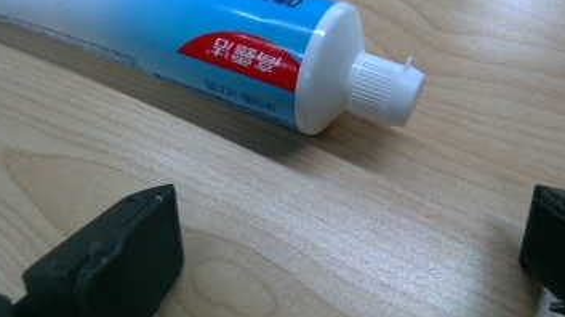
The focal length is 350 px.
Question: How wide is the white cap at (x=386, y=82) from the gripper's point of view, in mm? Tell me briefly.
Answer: It measures about 19 mm.

